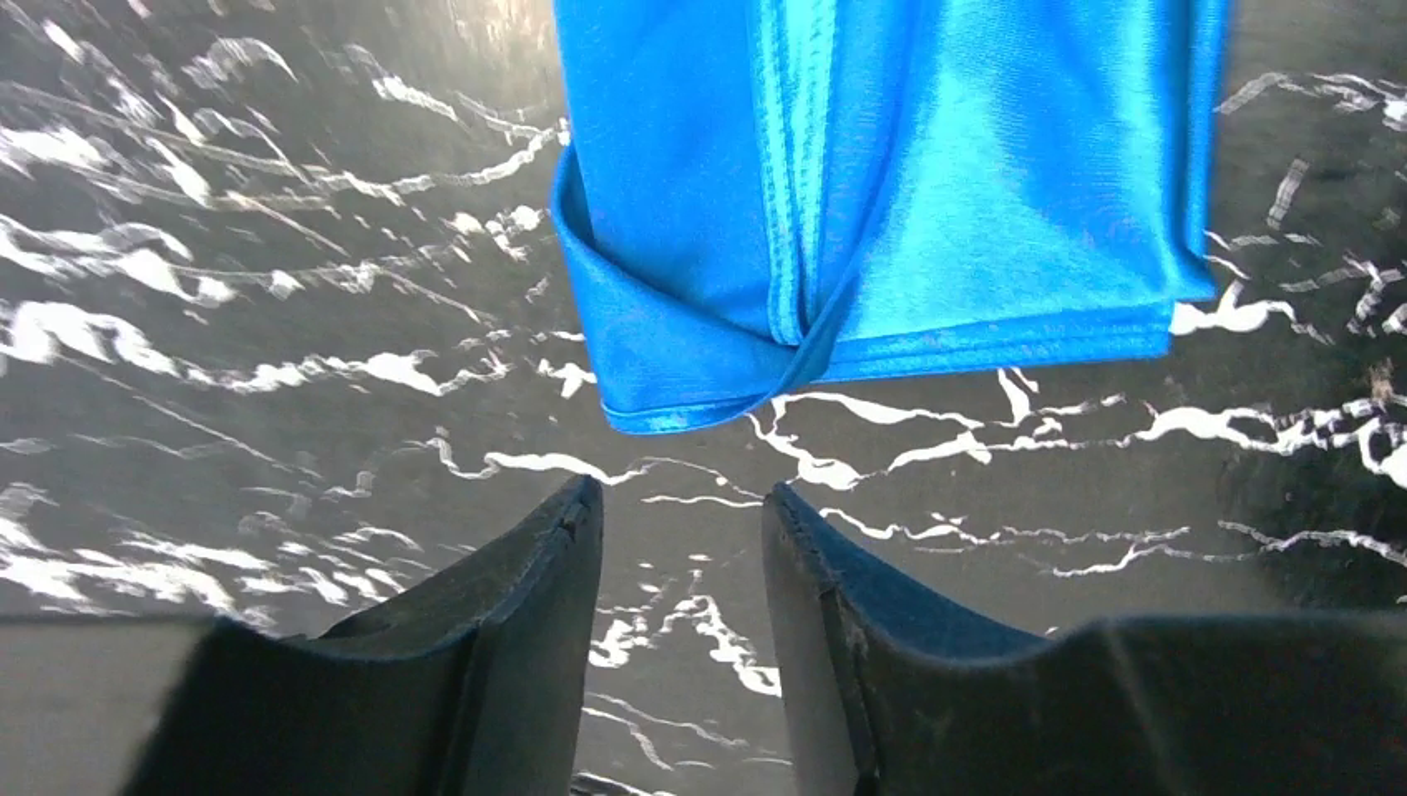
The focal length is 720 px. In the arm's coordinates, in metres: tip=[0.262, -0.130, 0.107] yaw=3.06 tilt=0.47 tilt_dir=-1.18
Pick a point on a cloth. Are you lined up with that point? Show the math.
Cloth: at (881, 186)
Going straight down, the gripper lands at: (735, 363)
Gap right in the picture ~ 0.036 m
Gap up in the picture ~ 0.049 m
Picture right, in the arm's axes = (cos(yaw), sin(yaw)) = (cos(3.06), sin(3.06)) = (-0.997, 0.082)
Picture up, in the arm's axes = (-sin(yaw), cos(yaw)) = (-0.082, -0.997)
Move = gap right * picture right + gap up * picture up = 0.036 * (-0.997, 0.082) + 0.049 * (-0.082, -0.997) = (-0.040, -0.046) m
Goal = tip + move = (0.262, -0.130) + (-0.040, -0.046) = (0.222, -0.176) m
Distance to move = sqrt((-0.040)**2 + (-0.046)**2) = 0.061 m
Lined up (within 0.02 m)? 0.061 >= 0.02, so no
